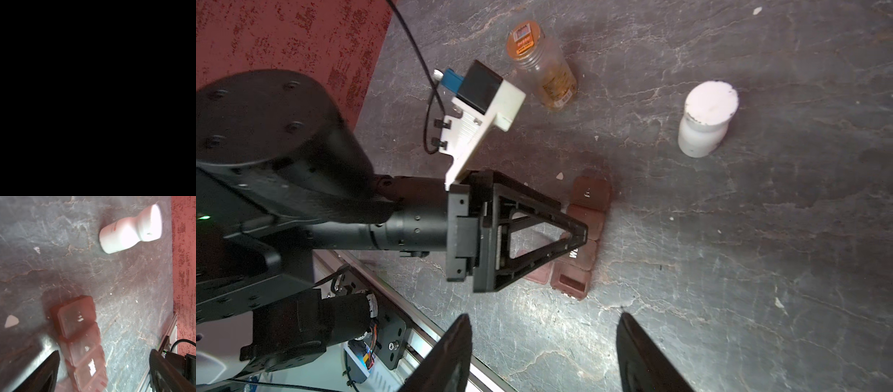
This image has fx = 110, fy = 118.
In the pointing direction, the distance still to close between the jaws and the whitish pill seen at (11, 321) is 8 millimetres.
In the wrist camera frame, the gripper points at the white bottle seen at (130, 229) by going up.
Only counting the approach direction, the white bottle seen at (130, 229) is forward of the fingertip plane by 80 millimetres.
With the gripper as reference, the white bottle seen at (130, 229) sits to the right.
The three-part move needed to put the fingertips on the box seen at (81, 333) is 21 millimetres left, 6 millimetres up and 20 millimetres forward.
